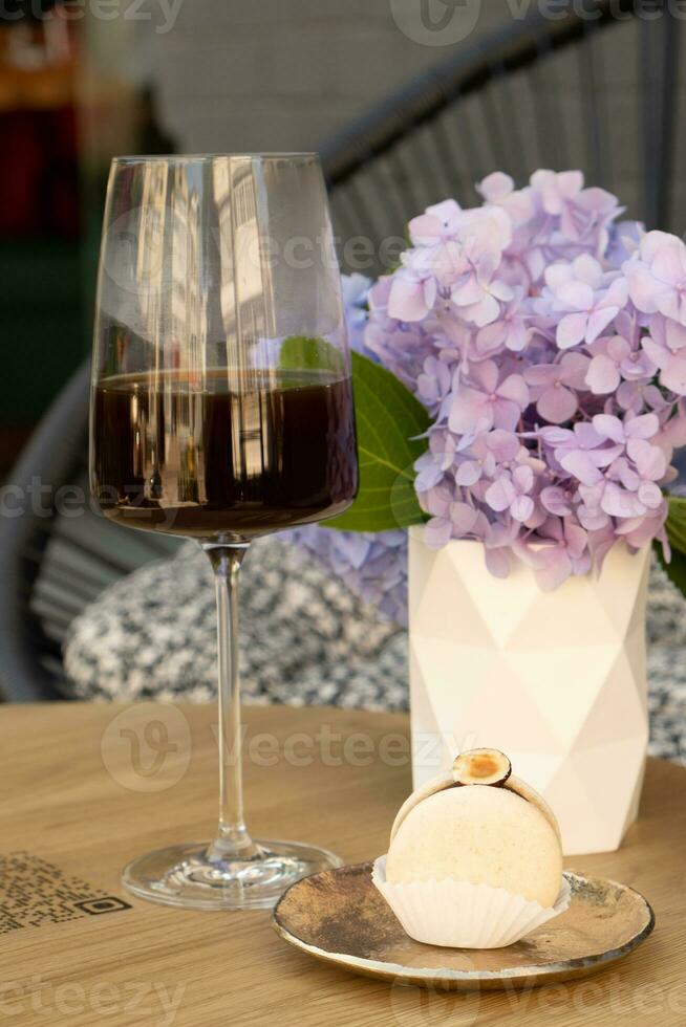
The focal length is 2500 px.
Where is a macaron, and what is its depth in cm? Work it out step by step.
Position in the image: (478, 831)
Opposite edges: (397, 816), (560, 846)
Apparent size = sqrt((560 - 397)^2 + (846 - 816)^2) = 166 px
True size ≈ 4.8 cm
Distance from the camera = focal length * true size / apparent size = 2500 * 4.8 / 166 = 72.3 cm
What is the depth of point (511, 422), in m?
0.81
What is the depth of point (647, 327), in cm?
82.2
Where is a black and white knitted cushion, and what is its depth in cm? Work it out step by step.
Position in the image: (272, 636)
Opposite edges: (70, 630), (404, 642)
Apparent size = sqrt((404 - 70)^2 + (642 - 630)^2) = 334 px
True size ≈ 20.8 cm
Distance from the camera = focal length * true size / apparent size = 2500 * 20.8 / 334 = 155.7 cm
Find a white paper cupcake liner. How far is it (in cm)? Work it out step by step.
Position in the image: (464, 911)
Opposite edges: (386, 900), (562, 911)
Apparent size = sqrt((562 - 386)^2 + (911 - 900)^2) = 176 px
True size ≈ 5.1 cm
Distance from the camera = focal length * true size / apparent size = 2500 * 5.1 / 176 = 72.4 cm
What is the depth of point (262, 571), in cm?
164.4
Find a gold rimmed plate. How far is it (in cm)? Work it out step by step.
Position in the image: (401, 960)
Opposite edges: (275, 929), (640, 941)
Apparent size = sqrt((640 - 275)^2 + (941 - 929)^2) = 365 px
True size ≈ 10.7 cm
Distance from the camera = focal length * true size / apparent size = 2500 * 10.7 / 365 = 73.3 cm
